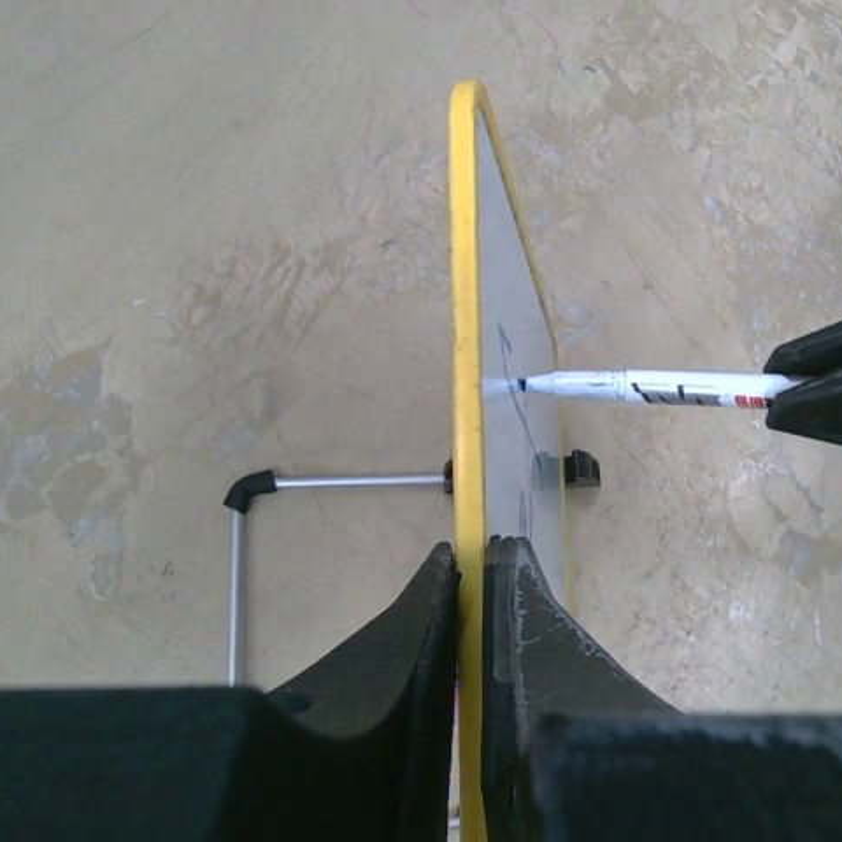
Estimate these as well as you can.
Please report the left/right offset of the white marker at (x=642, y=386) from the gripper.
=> right by 1.6 inches
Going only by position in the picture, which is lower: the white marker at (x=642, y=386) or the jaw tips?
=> the jaw tips
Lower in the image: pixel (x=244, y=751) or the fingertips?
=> pixel (x=244, y=751)
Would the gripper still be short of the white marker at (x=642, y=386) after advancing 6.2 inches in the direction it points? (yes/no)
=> no
